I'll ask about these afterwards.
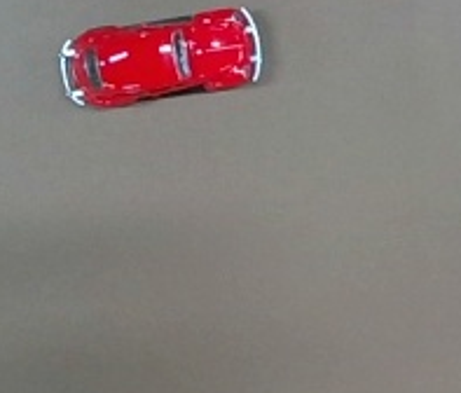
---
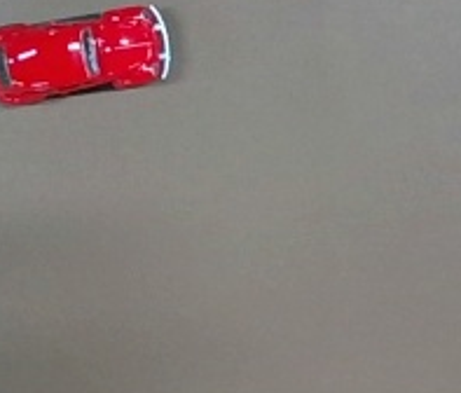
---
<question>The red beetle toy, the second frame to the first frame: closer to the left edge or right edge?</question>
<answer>Right edge.</answer>
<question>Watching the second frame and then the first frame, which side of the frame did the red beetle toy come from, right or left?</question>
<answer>Left.</answer>
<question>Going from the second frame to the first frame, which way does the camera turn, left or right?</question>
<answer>Left.</answer>
